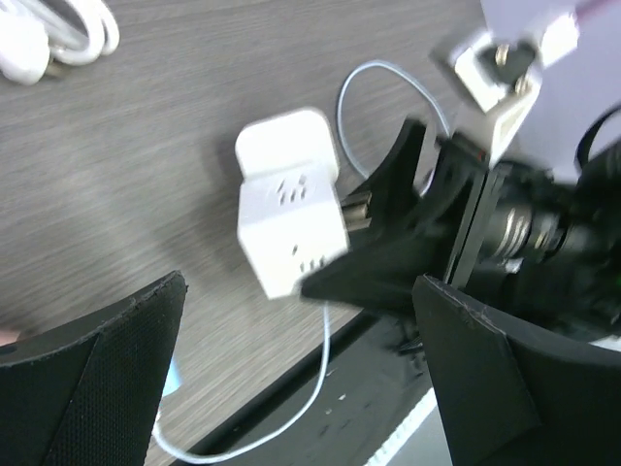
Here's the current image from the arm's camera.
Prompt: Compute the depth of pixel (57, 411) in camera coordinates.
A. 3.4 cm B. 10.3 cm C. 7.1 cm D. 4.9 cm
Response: C

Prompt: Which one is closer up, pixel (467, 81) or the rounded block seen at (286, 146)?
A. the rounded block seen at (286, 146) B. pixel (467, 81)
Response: B

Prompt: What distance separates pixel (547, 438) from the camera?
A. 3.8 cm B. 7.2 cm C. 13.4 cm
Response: B

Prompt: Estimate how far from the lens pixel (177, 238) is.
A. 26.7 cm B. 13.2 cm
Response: A

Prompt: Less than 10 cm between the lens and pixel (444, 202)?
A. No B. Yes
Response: A

